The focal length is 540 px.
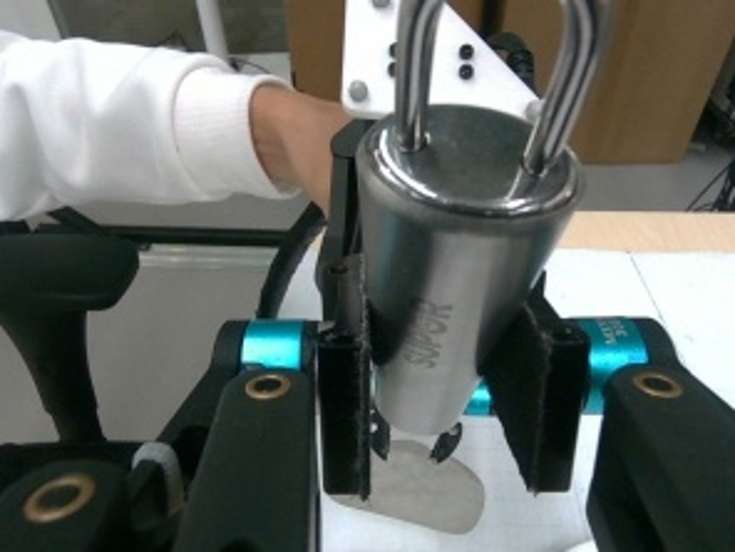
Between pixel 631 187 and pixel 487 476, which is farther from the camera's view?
pixel 631 187

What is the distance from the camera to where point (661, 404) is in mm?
66

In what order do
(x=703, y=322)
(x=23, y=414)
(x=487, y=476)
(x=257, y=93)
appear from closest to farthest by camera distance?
(x=257, y=93), (x=487, y=476), (x=703, y=322), (x=23, y=414)

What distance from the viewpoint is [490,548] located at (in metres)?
0.36

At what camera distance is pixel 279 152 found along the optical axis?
0.31 metres

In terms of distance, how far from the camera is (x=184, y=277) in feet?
5.01

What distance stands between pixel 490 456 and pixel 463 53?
32.9 centimetres

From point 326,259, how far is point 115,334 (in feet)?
4.38

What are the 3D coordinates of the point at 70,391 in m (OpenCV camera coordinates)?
(-0.349, 0.136, 0.636)

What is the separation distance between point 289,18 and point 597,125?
1.09 metres

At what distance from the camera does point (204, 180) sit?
1.117 ft

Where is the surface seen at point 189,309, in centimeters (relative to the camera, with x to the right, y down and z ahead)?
(-47.0, 8.9, 143.5)

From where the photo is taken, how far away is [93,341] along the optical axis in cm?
136.3

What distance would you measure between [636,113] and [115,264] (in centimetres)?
183.9

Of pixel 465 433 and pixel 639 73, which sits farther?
pixel 639 73

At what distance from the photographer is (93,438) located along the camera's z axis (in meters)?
0.69

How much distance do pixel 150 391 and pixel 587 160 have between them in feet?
5.34

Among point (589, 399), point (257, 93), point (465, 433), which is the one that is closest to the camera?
point (589, 399)

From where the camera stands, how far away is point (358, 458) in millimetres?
89

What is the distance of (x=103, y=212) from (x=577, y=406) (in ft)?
6.27

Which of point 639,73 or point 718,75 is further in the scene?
point 718,75

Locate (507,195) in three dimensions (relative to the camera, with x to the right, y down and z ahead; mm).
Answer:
(18, -10, 68)

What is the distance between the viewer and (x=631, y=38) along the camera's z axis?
1652mm
